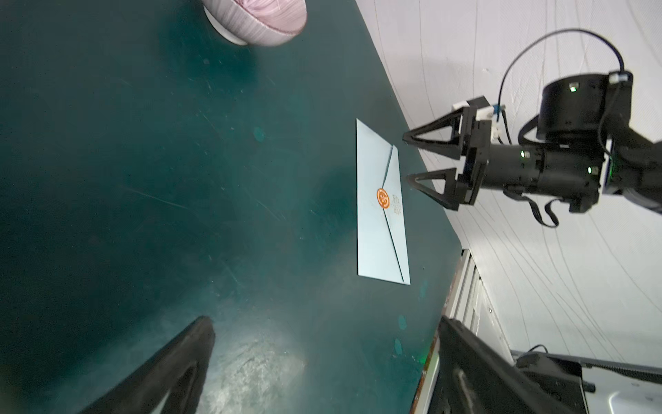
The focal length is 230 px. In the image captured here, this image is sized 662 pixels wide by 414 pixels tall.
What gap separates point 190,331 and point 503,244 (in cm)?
60.2

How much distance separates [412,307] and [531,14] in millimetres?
476

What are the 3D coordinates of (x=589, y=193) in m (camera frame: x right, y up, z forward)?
(0.276, 0.006, 0.242)

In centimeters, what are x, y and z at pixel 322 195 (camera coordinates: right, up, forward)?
(-0.5, 0.5, 26.1)

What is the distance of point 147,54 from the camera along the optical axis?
17.1cm

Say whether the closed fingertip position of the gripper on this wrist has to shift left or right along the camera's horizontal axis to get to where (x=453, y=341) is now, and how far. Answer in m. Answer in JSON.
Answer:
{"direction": "right", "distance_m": 0.048}

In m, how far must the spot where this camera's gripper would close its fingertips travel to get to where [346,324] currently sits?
0.158

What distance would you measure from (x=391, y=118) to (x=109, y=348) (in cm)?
46.0

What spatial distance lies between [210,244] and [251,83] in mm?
154

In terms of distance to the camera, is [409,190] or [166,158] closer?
[166,158]

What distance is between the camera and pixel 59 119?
130 mm

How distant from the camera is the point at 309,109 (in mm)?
285

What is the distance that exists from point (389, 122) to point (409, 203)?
0.486ft

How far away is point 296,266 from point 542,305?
584 mm

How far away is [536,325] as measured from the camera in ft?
1.681

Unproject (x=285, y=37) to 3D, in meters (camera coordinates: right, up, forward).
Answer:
(-0.039, 0.141, 0.213)

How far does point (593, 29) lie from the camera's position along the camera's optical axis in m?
0.341

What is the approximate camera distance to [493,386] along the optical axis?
0.067 metres

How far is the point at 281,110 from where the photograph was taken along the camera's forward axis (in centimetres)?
25.1

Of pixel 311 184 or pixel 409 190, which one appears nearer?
pixel 311 184

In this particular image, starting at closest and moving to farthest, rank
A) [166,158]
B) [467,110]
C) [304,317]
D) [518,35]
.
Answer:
[166,158]
[304,317]
[467,110]
[518,35]

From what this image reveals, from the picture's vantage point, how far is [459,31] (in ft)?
1.420

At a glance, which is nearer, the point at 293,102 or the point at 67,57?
the point at 67,57

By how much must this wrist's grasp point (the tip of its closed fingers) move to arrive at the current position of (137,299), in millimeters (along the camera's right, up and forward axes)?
(-110, -3, 38)

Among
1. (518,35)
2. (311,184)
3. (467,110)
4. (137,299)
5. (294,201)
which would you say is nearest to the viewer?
(137,299)

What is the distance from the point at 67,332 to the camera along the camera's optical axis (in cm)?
11.2

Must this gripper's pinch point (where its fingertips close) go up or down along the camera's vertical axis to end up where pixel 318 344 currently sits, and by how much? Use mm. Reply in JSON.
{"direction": "down", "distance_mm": 71}
